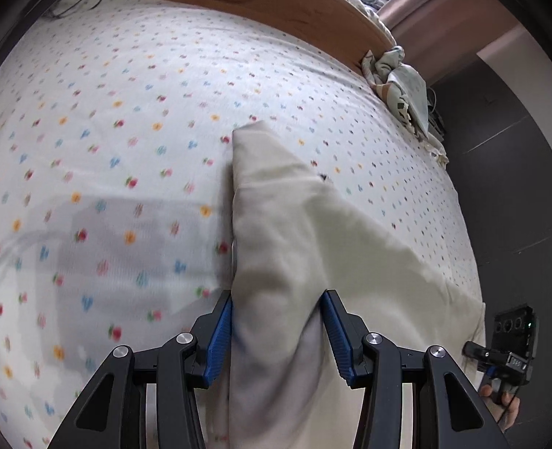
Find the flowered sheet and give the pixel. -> 130,129
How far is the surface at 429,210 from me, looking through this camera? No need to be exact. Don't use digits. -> Thirty-one centimetres.
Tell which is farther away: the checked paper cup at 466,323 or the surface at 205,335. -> Not in view.
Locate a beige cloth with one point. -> 294,238
